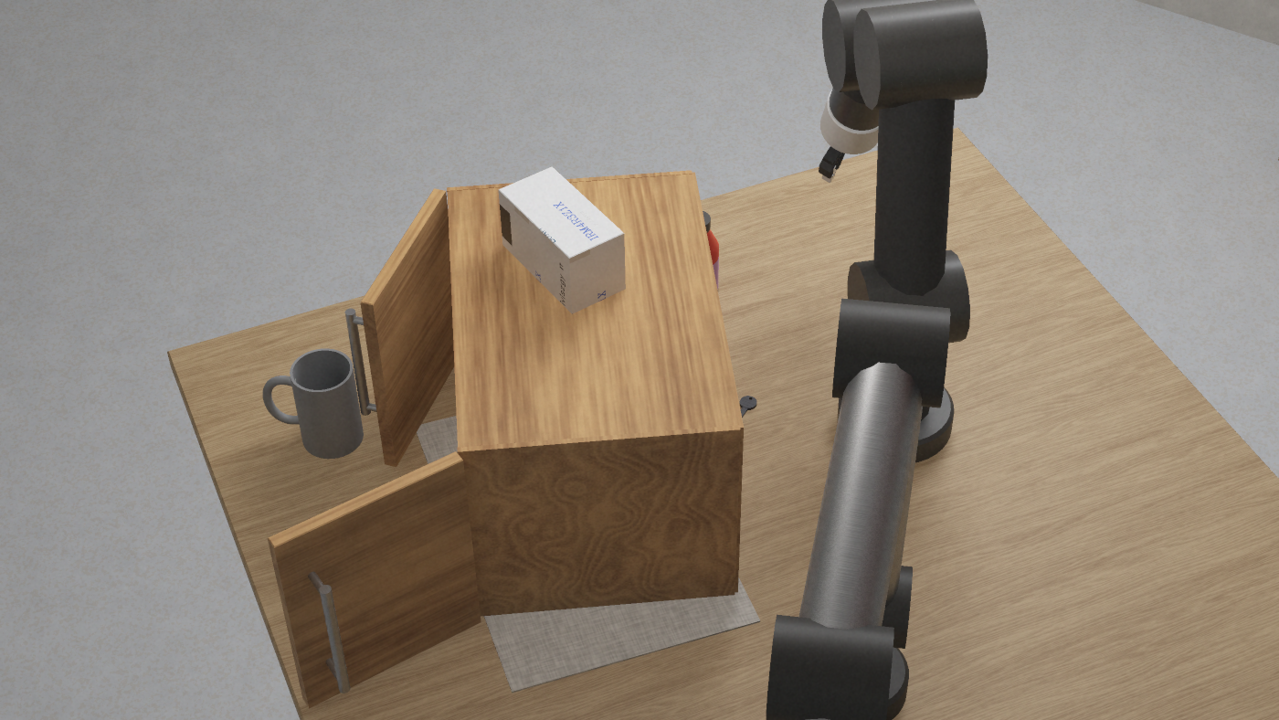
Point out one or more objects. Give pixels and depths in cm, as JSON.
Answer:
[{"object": "mug", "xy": [322, 403], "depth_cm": 206.4}, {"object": "key", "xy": [747, 404], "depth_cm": 217.1}]

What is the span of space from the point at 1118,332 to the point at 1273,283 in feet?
4.681

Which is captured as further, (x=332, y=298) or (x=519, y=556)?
(x=332, y=298)

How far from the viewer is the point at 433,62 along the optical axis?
4083 millimetres

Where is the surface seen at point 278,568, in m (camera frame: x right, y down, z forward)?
(-0.323, 0.187, 1.733)

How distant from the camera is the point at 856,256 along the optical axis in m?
2.358

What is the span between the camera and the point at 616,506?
1.865m

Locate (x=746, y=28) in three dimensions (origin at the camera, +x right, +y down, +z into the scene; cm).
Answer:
(23.1, -71.1, 415.9)

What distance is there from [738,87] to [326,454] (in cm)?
207.5

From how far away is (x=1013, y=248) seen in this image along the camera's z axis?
7.760ft

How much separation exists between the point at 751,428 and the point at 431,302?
379 millimetres

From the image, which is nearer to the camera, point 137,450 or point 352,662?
point 352,662

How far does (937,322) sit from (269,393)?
0.897 m

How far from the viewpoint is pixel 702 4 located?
4230 mm

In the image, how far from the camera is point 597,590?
6.394ft

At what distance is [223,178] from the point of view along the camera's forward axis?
3808mm

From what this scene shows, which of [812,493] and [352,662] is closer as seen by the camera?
[352,662]

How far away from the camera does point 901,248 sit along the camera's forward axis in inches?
76.58
